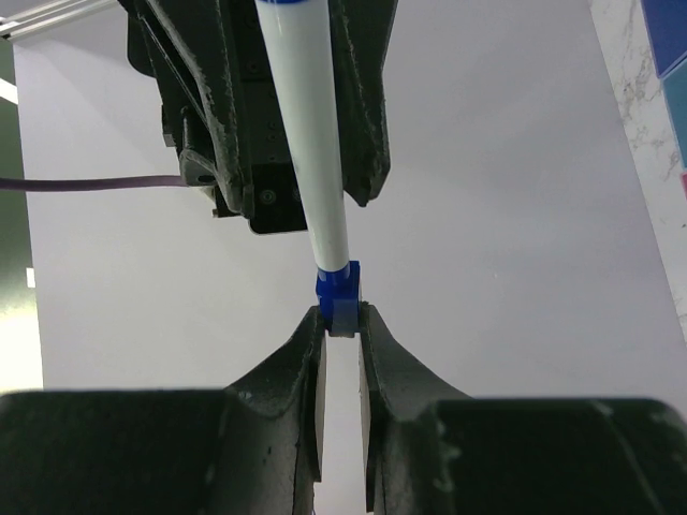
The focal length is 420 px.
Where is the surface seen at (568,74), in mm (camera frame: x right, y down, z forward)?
(291, -245, 554)

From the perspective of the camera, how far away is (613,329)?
0.513 metres

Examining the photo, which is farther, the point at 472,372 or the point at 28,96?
the point at 28,96

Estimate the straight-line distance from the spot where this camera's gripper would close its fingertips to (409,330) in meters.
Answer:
0.431

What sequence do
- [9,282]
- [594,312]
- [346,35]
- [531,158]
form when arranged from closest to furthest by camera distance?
[346,35] < [594,312] < [531,158] < [9,282]

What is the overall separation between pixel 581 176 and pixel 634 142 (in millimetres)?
70

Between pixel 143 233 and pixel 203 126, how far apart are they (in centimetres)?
57.9

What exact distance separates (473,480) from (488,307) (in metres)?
0.546

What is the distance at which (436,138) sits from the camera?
0.582m

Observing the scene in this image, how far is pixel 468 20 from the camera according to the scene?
58.9cm

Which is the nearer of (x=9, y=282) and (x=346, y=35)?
(x=346, y=35)

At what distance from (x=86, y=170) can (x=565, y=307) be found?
0.750 metres

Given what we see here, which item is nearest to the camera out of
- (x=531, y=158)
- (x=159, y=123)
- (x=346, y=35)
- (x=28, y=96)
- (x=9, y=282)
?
(x=346, y=35)

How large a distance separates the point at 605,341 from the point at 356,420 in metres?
0.330

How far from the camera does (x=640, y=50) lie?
465mm

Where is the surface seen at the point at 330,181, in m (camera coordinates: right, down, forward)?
(-0.004, -0.017, 0.095)

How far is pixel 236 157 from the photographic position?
0.084m

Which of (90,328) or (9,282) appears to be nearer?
(90,328)

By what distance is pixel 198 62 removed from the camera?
0.299 ft

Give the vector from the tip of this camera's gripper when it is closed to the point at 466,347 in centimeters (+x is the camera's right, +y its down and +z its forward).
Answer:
(15.4, 9.6, 39.8)

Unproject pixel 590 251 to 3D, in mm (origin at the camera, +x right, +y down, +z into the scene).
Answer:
(304, -9, 527)

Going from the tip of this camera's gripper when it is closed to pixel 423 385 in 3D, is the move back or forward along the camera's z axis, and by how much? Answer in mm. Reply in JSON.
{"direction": "back", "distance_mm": 71}

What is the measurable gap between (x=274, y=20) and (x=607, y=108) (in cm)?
60.5

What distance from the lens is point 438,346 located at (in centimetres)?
55.5

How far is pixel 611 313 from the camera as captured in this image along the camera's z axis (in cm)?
51.5

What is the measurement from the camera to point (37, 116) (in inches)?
28.22

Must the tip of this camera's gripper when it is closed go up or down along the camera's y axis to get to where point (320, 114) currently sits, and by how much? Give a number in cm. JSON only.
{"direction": "up", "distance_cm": 4.6}
